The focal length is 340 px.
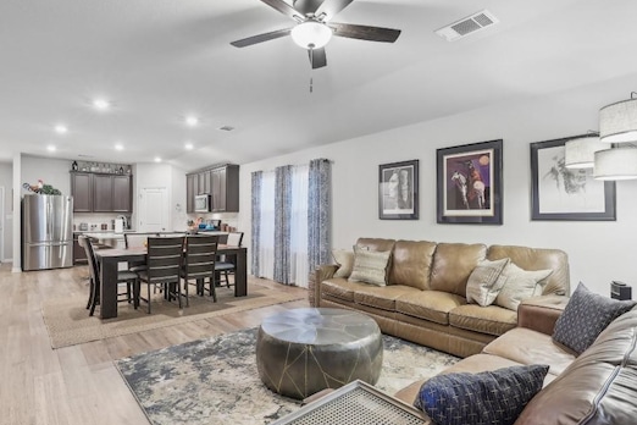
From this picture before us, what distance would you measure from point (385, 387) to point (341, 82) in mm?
3001

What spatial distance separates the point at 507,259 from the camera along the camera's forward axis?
327 cm

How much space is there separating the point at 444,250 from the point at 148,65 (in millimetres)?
3665

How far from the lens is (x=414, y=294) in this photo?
140 inches

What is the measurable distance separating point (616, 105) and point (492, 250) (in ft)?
5.77

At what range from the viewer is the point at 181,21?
2.55 metres

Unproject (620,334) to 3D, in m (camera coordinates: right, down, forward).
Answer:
(1.07, 0.43, 1.23)

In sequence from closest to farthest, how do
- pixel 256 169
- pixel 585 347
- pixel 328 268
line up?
1. pixel 585 347
2. pixel 328 268
3. pixel 256 169

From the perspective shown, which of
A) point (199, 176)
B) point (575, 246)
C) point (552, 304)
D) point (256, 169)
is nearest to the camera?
point (552, 304)

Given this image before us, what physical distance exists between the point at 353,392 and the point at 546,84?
3.35 metres

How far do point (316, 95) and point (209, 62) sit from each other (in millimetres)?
1359

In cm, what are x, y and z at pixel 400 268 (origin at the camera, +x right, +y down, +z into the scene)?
(100, 68, 418)

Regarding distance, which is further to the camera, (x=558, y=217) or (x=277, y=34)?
(x=558, y=217)

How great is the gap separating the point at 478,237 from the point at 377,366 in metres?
2.19

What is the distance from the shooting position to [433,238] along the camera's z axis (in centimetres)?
436

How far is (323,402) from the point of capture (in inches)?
50.6

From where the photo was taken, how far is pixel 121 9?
7.81 ft

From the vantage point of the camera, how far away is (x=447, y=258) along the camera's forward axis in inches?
150

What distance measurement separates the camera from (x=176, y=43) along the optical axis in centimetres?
289

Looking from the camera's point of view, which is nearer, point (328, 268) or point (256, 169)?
point (328, 268)

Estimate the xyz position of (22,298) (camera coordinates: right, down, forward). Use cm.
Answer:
(-456, 133, 517)

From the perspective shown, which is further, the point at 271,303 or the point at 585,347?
the point at 271,303

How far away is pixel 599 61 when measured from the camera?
113 inches
